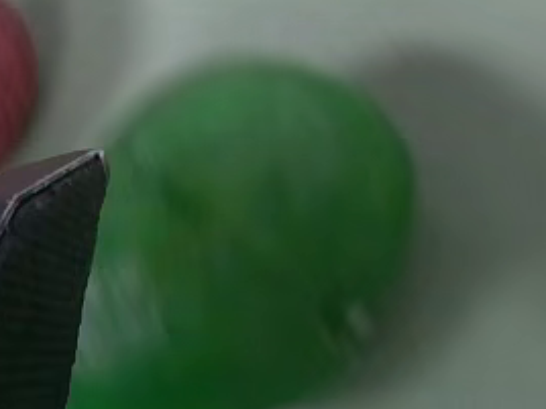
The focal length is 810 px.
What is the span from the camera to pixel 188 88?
5.18 inches

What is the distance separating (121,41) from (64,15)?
0.02 meters

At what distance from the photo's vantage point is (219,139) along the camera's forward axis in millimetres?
124

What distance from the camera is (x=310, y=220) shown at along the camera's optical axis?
120 mm

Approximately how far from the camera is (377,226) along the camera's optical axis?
0.12 metres

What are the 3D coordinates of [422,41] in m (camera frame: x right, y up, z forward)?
(0.030, 0.033, 0.160)

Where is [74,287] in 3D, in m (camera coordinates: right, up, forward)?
(-0.022, -0.009, 0.093)

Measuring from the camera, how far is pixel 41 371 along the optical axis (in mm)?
82

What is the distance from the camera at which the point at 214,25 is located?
19.1 cm

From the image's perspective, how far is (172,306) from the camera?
0.385 feet

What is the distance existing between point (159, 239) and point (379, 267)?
1.32 inches

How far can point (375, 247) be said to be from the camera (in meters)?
0.12

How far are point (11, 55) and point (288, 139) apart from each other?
9.1cm

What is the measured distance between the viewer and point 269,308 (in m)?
0.12

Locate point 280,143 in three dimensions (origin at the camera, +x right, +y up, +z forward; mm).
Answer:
(1, 9, 122)

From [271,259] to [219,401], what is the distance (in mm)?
22
